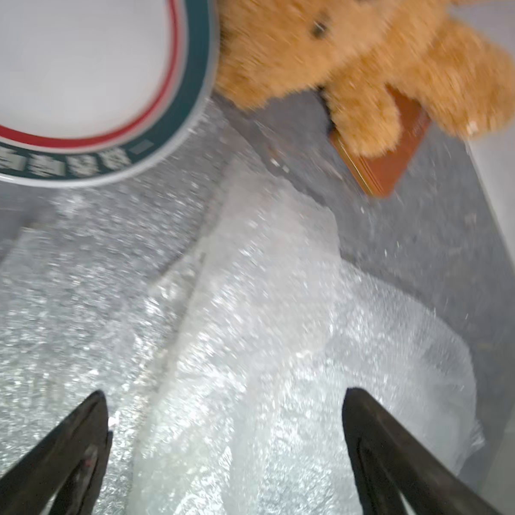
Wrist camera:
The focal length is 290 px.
Do the fingers need to come up or go down in the wrist cam's view to aim at the brown teddy bear located at x=354, y=47? Answer: up
If the gripper were to line up with the brown teddy bear located at x=354, y=47, would it shift left or right? Answer: right
what's the forward distance to the brown teddy bear located at x=354, y=47 from the fingertips along the tool axis
Give it in cm. Answer: 19.1 centimeters
